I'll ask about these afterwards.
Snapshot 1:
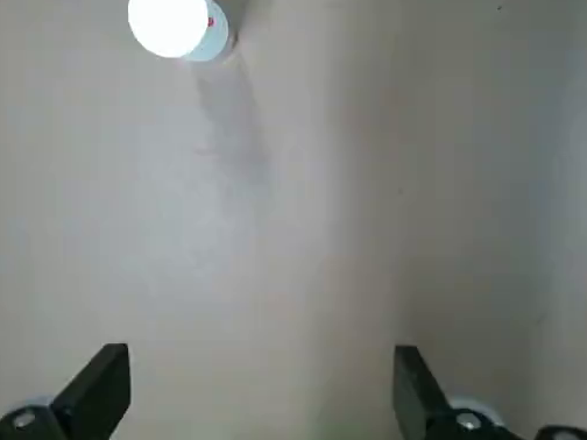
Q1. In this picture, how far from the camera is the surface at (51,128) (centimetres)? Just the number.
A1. 52.1

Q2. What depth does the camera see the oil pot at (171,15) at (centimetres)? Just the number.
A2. 32.4

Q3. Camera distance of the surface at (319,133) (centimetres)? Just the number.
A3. 52.7

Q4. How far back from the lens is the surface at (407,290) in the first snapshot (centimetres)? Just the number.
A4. 59.0

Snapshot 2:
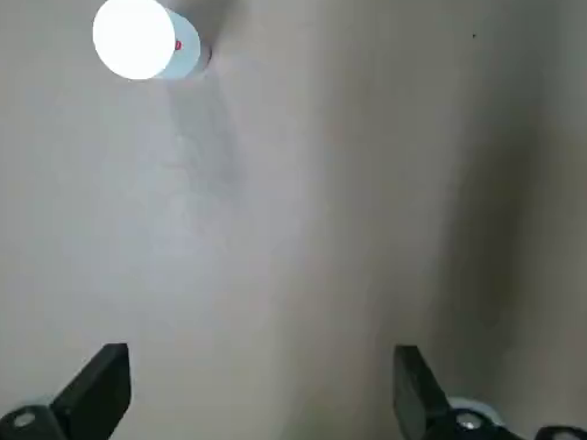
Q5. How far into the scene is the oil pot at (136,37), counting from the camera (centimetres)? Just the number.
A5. 31.7

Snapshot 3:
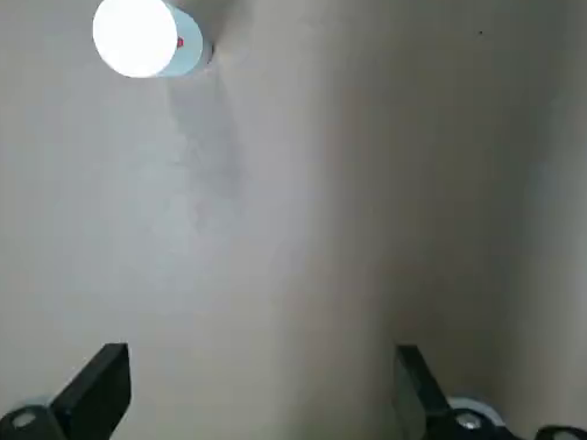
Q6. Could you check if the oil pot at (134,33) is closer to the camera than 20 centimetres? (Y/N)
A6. N

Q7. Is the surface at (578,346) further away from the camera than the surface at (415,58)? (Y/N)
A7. Y

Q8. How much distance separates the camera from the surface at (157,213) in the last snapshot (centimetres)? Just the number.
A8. 53.5

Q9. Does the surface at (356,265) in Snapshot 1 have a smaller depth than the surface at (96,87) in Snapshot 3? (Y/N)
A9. N

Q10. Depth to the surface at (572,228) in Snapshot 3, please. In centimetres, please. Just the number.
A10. 56.0

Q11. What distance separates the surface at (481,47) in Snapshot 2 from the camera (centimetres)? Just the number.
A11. 49.6

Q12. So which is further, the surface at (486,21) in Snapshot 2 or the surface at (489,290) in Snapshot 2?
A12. surface at (489,290) in Snapshot 2

